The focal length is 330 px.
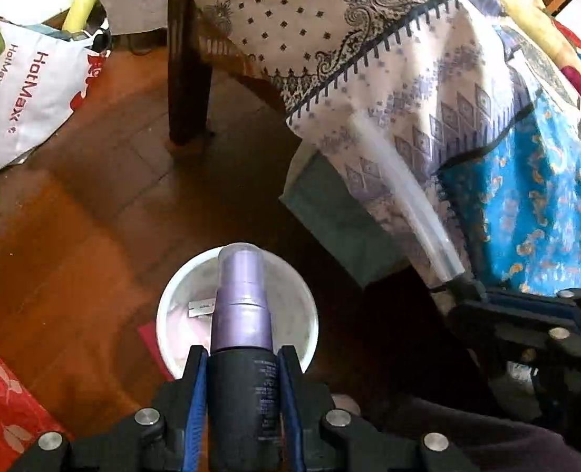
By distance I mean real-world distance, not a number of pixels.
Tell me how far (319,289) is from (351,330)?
0.102 m

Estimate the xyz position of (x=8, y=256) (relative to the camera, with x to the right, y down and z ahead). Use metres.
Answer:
(-0.514, 0.020, 0.428)

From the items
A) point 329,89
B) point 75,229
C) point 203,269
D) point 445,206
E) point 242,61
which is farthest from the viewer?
point 75,229

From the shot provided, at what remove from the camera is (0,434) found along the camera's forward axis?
0.704 ft

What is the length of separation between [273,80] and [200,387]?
0.853 feet

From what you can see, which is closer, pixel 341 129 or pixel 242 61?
pixel 341 129

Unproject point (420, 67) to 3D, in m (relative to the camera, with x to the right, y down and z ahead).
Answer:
(0.096, -0.121, 0.196)

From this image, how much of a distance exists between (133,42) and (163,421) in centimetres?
87.5

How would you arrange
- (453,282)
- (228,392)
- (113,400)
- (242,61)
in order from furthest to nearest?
(113,400), (242,61), (453,282), (228,392)

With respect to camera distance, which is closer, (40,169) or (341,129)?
(341,129)

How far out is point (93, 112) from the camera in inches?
22.59

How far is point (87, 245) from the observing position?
0.489m

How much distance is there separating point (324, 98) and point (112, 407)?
1.736 ft

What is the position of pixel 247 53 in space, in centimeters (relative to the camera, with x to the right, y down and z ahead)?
(-3.4, -17.5, 27.1)

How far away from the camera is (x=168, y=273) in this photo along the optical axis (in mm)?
522

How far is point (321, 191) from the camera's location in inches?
21.33

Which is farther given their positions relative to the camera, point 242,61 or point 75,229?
point 75,229

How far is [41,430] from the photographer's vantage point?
0.308 metres

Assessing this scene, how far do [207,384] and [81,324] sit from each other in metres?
0.480

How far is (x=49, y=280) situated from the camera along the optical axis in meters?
0.446

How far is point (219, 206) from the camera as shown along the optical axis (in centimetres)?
59.1

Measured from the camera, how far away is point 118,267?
497 millimetres

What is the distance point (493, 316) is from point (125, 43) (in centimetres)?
92.2
